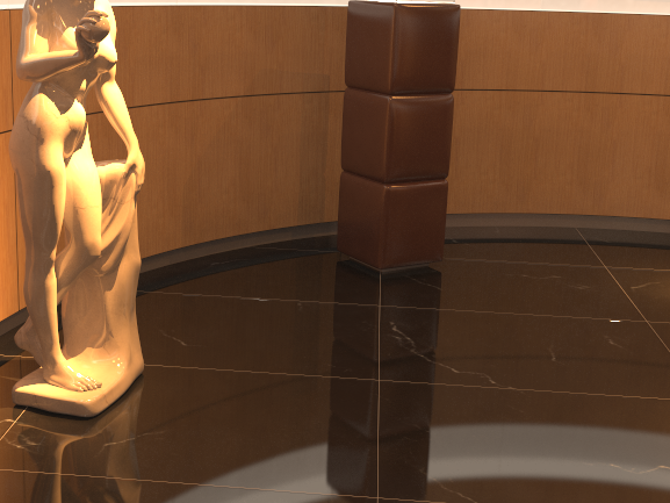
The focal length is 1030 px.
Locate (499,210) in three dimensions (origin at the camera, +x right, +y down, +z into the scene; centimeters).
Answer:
(111, -28, 702)

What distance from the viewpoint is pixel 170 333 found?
186 inches

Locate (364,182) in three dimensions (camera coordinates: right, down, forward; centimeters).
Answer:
(16, -39, 583)

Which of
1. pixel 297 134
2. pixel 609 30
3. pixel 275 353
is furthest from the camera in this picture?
pixel 609 30

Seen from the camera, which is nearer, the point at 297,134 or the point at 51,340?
the point at 51,340

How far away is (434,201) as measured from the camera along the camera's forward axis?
19.3ft

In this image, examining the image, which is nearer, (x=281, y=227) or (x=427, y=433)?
(x=427, y=433)

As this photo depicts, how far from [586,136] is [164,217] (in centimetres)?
298

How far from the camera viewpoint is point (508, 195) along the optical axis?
7.00 meters

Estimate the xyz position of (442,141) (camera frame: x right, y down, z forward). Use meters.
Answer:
(0.60, -0.62, 5.79)

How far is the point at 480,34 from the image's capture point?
21.8 feet

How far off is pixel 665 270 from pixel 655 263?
0.50 ft

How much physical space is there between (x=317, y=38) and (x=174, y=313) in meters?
2.08

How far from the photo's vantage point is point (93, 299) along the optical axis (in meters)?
4.05

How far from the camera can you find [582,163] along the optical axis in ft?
22.9

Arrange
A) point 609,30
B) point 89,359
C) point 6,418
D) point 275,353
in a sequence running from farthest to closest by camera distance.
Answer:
point 609,30 → point 275,353 → point 89,359 → point 6,418

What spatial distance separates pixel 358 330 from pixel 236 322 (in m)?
0.59

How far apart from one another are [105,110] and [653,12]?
4.21 meters

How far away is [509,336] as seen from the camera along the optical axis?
4.94 metres

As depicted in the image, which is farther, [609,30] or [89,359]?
[609,30]

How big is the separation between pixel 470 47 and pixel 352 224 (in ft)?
5.15

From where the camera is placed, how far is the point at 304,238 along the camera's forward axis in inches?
257

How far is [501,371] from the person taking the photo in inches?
177
